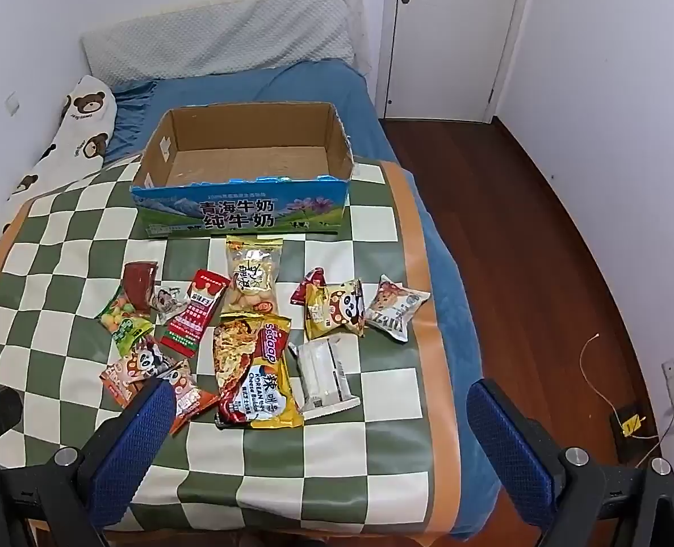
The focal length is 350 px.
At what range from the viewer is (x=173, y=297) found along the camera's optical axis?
502 mm

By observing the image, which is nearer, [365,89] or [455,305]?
[455,305]

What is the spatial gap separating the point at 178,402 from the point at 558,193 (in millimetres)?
2065

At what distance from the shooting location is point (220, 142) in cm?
65.2

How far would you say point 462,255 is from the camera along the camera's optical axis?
1504 mm

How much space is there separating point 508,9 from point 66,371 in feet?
8.204

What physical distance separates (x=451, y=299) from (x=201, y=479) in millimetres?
471

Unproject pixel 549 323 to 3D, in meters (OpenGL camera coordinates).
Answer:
(0.941, -0.214, -1.329)

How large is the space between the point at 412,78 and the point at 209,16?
1.238m

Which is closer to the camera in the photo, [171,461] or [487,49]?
[171,461]

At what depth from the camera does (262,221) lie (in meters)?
0.541

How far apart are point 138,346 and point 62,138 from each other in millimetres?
1337

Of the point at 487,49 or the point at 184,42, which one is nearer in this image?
the point at 184,42

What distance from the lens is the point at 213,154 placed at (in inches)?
26.18

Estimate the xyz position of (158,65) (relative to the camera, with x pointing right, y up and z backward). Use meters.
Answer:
(-0.946, 1.128, -1.457)

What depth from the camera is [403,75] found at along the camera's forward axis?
1.867 m

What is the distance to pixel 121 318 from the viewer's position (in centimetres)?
47.9

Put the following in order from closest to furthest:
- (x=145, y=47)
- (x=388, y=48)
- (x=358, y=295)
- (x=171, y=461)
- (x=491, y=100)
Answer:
(x=171, y=461) → (x=358, y=295) → (x=145, y=47) → (x=388, y=48) → (x=491, y=100)

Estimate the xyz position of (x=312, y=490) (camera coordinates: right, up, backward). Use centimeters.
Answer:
(-2.8, -27.4, -38.1)

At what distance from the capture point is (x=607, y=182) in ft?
4.221

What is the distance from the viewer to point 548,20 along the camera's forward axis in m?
1.300

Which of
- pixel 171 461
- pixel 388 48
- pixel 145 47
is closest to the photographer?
pixel 171 461
